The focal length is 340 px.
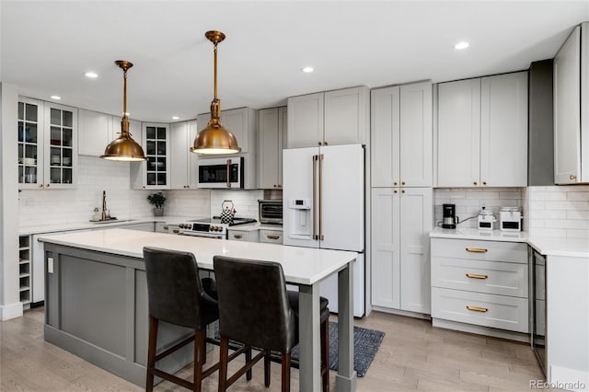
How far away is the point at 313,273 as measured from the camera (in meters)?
1.77

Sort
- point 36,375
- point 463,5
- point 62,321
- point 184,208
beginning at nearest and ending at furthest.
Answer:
point 463,5 < point 36,375 < point 62,321 < point 184,208

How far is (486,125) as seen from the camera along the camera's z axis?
3.34 metres

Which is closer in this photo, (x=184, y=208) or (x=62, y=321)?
(x=62, y=321)

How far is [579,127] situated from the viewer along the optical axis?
240cm

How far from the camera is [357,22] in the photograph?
2283 mm

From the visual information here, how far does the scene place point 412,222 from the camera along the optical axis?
3.54 m

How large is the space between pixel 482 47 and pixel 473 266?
1.90m

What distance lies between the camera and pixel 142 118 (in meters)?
5.19

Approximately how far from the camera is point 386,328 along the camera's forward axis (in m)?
3.32

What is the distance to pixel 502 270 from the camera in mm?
2996

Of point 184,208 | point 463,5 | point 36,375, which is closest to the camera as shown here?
point 463,5

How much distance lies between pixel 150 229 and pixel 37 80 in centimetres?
259

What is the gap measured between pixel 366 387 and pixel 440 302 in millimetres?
1344

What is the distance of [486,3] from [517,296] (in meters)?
2.39

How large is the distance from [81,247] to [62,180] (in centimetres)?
230

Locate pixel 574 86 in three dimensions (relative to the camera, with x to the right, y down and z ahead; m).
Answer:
(2.05, -0.81, 2.46)

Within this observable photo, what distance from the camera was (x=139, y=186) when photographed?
552 cm

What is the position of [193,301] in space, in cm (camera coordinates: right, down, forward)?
(-60, 63, 201)

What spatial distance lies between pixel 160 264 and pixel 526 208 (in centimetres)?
330

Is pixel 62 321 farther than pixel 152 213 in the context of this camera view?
No

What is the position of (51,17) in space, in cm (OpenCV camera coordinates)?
(-160, -118, 221)

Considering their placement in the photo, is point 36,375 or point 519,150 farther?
point 519,150
